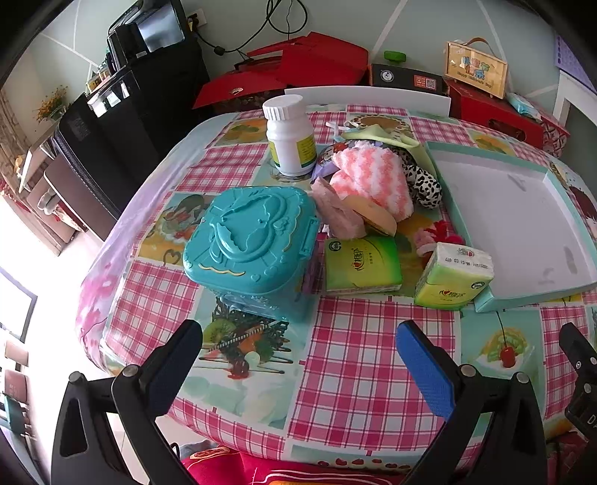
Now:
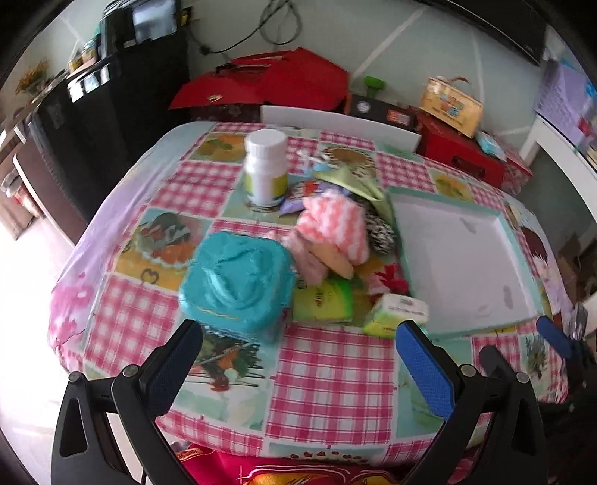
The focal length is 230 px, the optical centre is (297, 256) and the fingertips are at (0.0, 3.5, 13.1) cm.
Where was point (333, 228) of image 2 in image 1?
[366, 178]
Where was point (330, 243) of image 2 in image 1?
[365, 197]
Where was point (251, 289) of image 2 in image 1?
[261, 238]
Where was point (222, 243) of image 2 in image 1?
[233, 197]
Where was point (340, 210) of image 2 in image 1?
[372, 158]
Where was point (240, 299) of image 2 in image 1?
[246, 250]
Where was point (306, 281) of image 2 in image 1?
[340, 238]
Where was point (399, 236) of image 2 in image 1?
[446, 189]
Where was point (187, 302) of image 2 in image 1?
[189, 261]
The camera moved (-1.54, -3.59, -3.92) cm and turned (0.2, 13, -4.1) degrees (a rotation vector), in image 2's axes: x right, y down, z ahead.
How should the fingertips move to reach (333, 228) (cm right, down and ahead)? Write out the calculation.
Same point in image 1: (366, 178)
Lens distortion: too large to triangulate
Estimated depth ≈ 23.6 cm
Right of the camera = (x − centre x) × depth / focal length = (333 − 297) × 23.6 / 230 = 3.7 cm
Down from the camera = (y − centre y) × depth / focal length = (228 − 256) × 23.6 / 230 = -2.9 cm
Offset = (right, down, depth) − fingertips = (3.7, -2.9, 23.6) − (0.0, 3.5, 13.1) = (3.7, -6.4, 10.5) cm
Would the fingertips close on that exact spot? no
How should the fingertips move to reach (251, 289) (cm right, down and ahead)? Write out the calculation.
Same point in image 1: (261, 238)
Lens distortion: small
Without the rotation = (261, 238) rotated by (-0.2, -13, 4.1) degrees = (206, 233)
Shift in y = 233 − 289 = -56 px
Pixels from centre = 233 − 256 = -23 px
Depth = (focal length × move down − pixels from centre × move ahead) / shift = (230 × (-3.59) − (-23) × (-3.92)) / (-56) = (-825.7 − 90.16) / (-56) = -915.86 / (-56) = 16.4 cm
Right of the camera = (x − centre x) × depth / focal length = (251 − 297) × 16.4 / 230 = -3.3 cm
Down from the camera = (y − centre y) × depth / focal length = (289 − 256) × 16.4 / 230 = 2.4 cm
Offset = (right, down, depth) − fingertips = (-3.3, 2.4, 16.4) − (0.0, 3.5, 13.1) = (-3.3, -1.1, 3.3) cm
Would the fingertips close on that exact spot? no
